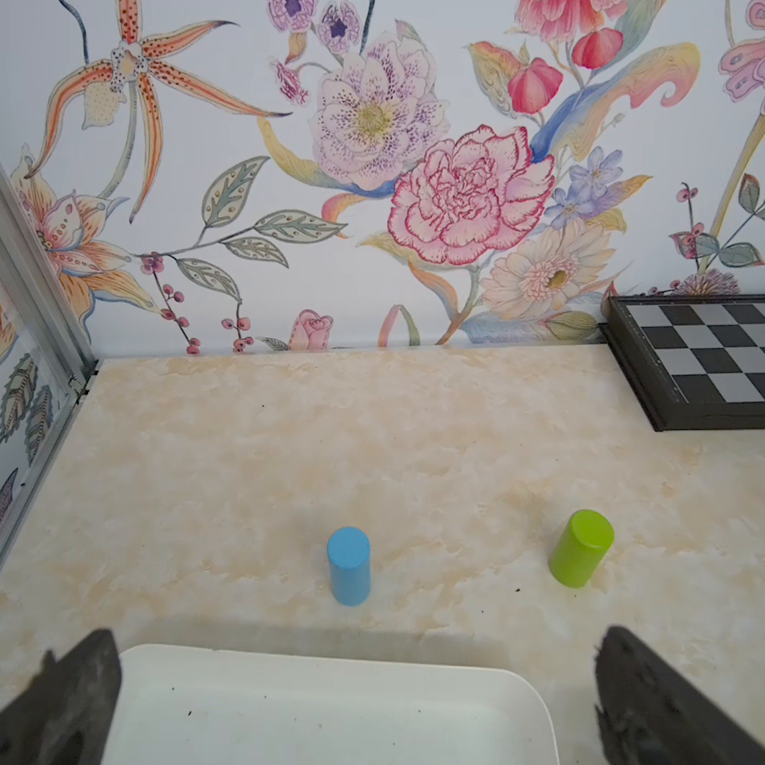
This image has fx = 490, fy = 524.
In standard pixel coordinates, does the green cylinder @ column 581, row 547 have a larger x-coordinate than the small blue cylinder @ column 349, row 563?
yes

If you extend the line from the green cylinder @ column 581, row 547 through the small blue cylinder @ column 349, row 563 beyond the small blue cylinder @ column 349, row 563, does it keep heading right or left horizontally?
left

